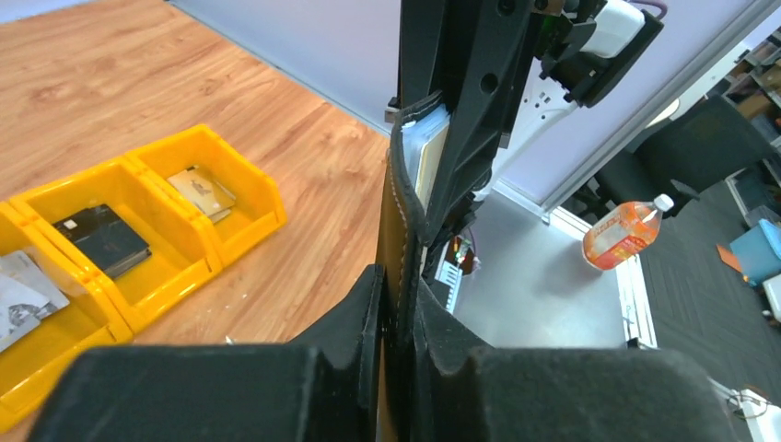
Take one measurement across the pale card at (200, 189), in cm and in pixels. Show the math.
Actual size ≈ 9.5 cm
Edges: (181, 172), (229, 214)
Size in the image = √((229 - 181)² + (214 - 172)²) = 64 px
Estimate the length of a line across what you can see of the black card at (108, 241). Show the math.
Actual size ≈ 9.4 cm
Edges: (76, 211), (135, 266)
Size in the image = √((135 - 76)² + (266 - 211)²) = 81 px
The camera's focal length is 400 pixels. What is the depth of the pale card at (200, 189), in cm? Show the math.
Depth = focal length · actual size / size in the image = 400 · 9.5 / 64 = 59.4 cm
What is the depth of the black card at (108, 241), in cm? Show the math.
Depth = focal length · actual size / size in the image = 400 · 9.4 / 81 = 46.4 cm
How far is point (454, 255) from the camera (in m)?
0.738
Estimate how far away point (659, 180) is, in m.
2.333
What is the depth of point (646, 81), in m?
0.725
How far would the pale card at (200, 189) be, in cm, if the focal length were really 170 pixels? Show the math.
Depth = focal length · actual size / size in the image = 170 · 9.5 / 64 = 25.2 cm
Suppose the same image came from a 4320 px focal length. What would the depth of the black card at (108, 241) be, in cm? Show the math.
Depth = focal length · actual size / size in the image = 4320 · 9.4 / 81 = 501.3 cm
